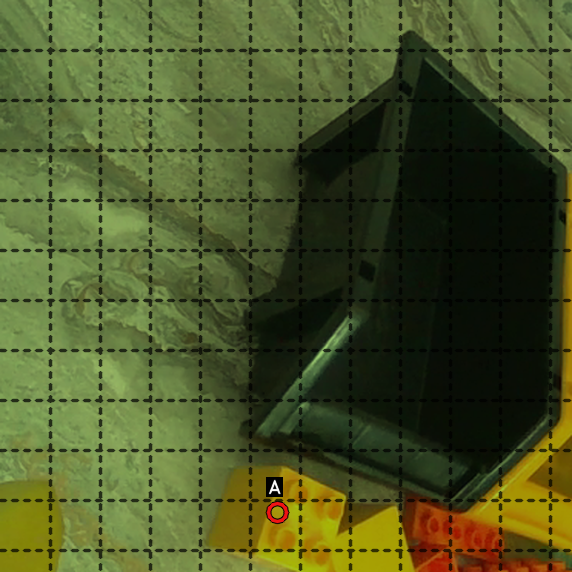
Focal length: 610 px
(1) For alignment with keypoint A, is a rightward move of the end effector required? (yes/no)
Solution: No.
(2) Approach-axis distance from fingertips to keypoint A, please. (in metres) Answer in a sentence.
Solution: Looking down the gripper's axis, the fingertips are behind keypoint A by 0.088 meters.
